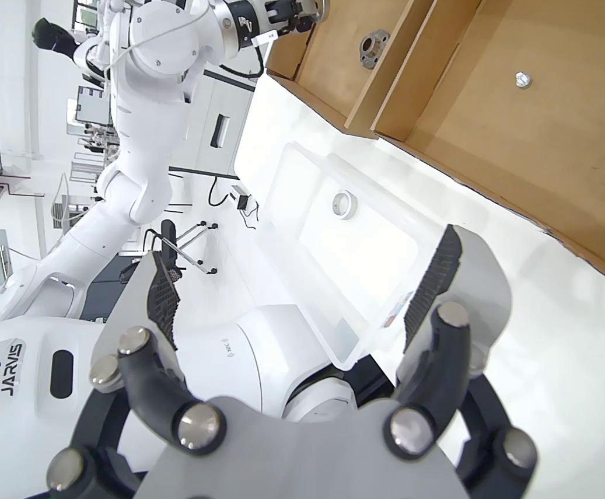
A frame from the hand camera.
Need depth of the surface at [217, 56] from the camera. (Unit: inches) 14.2 in
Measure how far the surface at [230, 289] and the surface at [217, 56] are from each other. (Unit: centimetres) 274.7 cm
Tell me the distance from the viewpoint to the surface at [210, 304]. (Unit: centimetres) 345.3 cm
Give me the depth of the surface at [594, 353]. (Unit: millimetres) 229 mm
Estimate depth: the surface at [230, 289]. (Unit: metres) 2.937 m
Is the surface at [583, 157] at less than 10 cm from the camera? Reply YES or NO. NO
